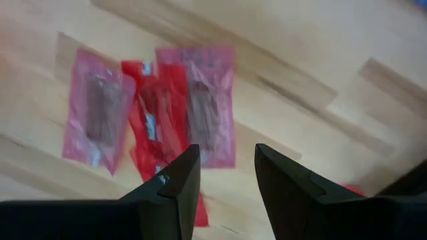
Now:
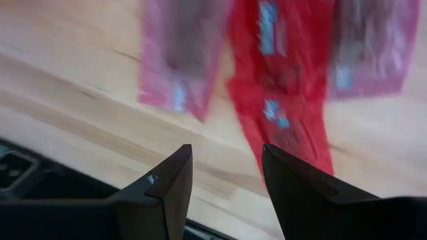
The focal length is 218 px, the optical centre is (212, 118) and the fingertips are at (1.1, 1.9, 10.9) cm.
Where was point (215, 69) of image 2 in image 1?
[121, 143]
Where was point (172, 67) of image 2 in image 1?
[90, 138]
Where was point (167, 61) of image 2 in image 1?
[87, 134]
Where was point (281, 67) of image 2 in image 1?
[161, 147]
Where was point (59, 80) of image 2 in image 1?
out of view
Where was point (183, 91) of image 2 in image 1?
[99, 153]
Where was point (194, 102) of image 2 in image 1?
[107, 161]
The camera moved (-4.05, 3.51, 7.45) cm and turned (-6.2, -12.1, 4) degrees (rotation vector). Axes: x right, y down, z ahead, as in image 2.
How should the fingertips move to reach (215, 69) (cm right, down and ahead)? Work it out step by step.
Match in image 1: (121, 143)
Lens distortion: small
Corrected for the turn = (121, 143) rotated by (6.2, 12.1, -4) degrees = (173, 123)
Shift in y = 123 − 69 = 54 px
Pixels from centre = 123 − 118 = 5 px
Depth = (focal length × move down − pixels from centre × move ahead) / shift = (218 × 3.51 − 5 × 7.45) / 54 = (765.18 − 37.25) / 54 = 727.93 / 54 = 13.5 cm
Right of the camera = (x − centre x) × depth / focal length = (215 − 212) × 13.5 / 218 = 0.2 cm
Down from the camera = (y − centre y) × depth / focal length = (69 − 118) × 13.5 / 218 = -3.0 cm
Offset = (right, down, depth) − fingertips = (0.2, -3.0, 13.5) − (1.1, 1.9, 10.9) = (-0.9, -4.9, 2.6) cm
Would the fingertips close on that exact spot? no
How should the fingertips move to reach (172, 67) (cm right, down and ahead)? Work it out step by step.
Match in image 1: (90, 138)
Lens distortion: small
Corrected for the turn = (90, 138) rotated by (6.2, 12.1, -4) degrees = (146, 120)
Shift in y = 120 − 67 = 53 px
Pixels from centre = 120 − 118 = 2 px
Depth = (focal length × move down − pixels from centre × move ahead) / shift = (218 × 3.51 − 2 × 7.45) / 53 = (765.18 − 14.9) / 53 = 750.28 / 53 = 14.2 cm
Right of the camera = (x − centre x) × depth / focal length = (172 − 212) × 14.2 / 218 = -2.6 cm
Down from the camera = (y − centre y) × depth / focal length = (67 − 118) × 14.2 / 218 = -3.3 cm
Offset = (right, down, depth) − fingertips = (-2.6, -3.3, 14.2) − (1.1, 1.9, 10.9) = (-3.7, -5.2, 3.3) cm
Would the fingertips close on that exact spot? no
